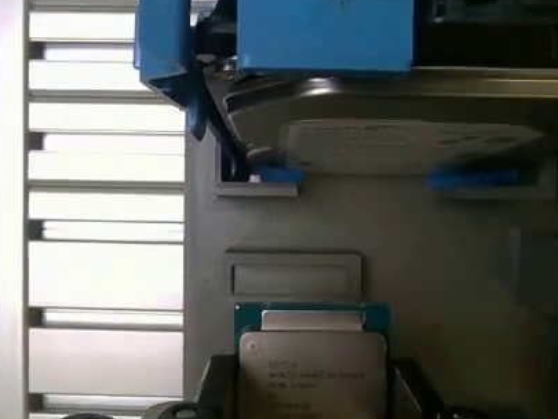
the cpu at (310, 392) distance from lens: 14 cm
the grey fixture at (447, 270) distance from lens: 23 cm
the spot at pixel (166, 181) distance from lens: 24 cm
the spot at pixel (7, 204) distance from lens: 24 cm
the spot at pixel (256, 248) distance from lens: 23 cm
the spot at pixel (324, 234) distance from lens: 23 cm
